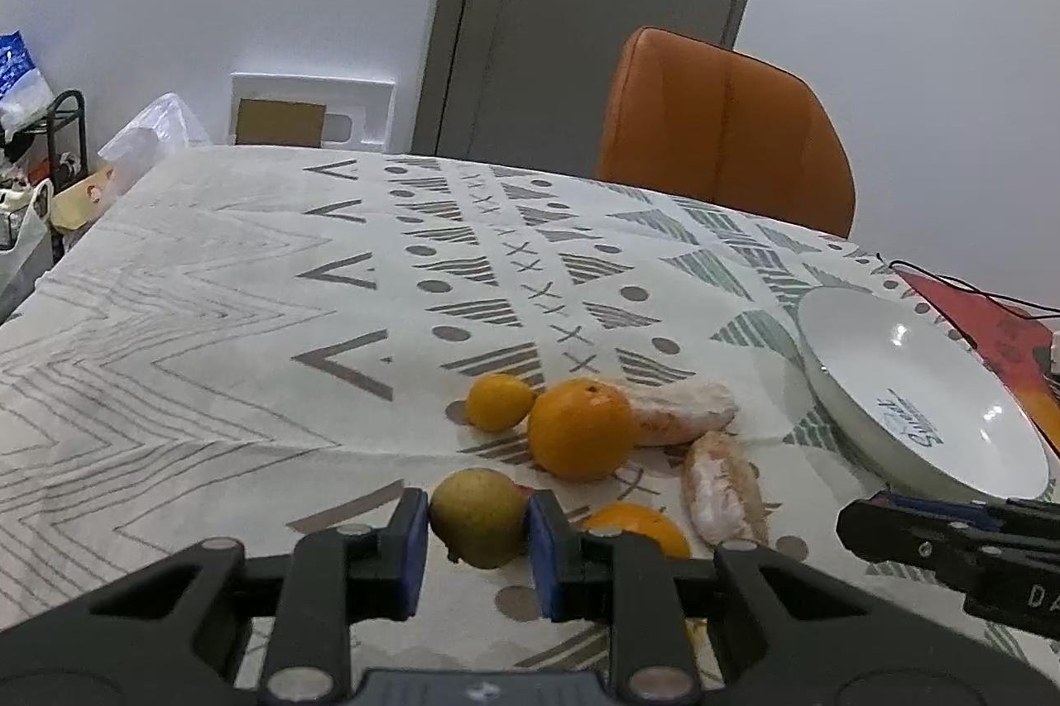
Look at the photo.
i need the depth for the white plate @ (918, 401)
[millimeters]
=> 345 millimeters
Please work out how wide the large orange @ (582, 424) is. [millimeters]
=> 43 millimeters
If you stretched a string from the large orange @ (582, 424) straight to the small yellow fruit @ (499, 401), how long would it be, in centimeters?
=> 3.7 centimeters
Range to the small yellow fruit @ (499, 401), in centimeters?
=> 24.9 centimeters
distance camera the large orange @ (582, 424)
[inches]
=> 9.0 inches
